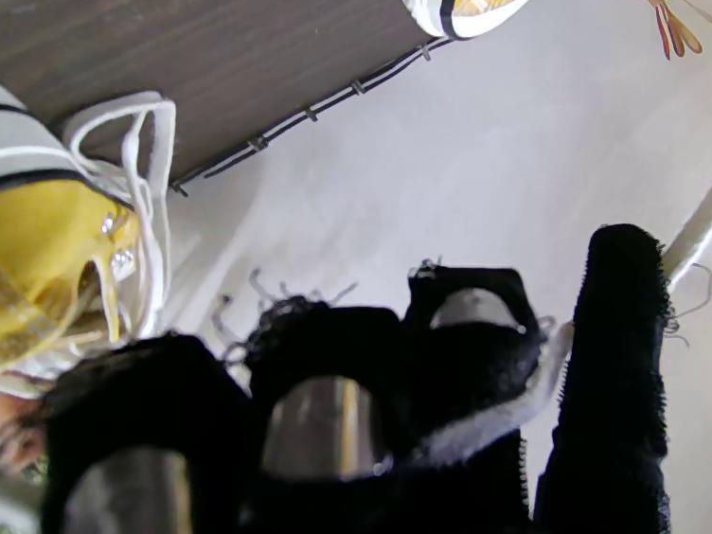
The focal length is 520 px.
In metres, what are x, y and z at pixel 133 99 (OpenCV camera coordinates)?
(-0.080, -0.061, 0.191)

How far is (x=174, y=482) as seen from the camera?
0.076 metres

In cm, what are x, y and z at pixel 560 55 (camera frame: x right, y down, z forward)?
(18.9, -19.6, 46.0)

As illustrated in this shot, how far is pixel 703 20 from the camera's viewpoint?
0.470 meters

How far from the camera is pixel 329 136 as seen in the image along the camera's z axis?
1.418 feet

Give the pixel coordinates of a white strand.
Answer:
(493,421)

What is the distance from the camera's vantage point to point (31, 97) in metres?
0.159

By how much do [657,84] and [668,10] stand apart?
0.072 meters

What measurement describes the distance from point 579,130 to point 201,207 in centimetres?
34.2

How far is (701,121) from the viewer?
1.555 feet

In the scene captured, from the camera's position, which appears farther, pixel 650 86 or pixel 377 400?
pixel 650 86

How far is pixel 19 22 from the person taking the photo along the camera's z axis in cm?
12.4

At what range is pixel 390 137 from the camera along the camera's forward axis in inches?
17.43

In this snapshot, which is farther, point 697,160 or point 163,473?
point 697,160

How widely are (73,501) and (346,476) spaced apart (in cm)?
3.8

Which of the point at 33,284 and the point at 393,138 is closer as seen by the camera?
the point at 33,284

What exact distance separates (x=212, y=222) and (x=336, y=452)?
0.359 meters

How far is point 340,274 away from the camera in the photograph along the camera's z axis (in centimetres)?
42.8
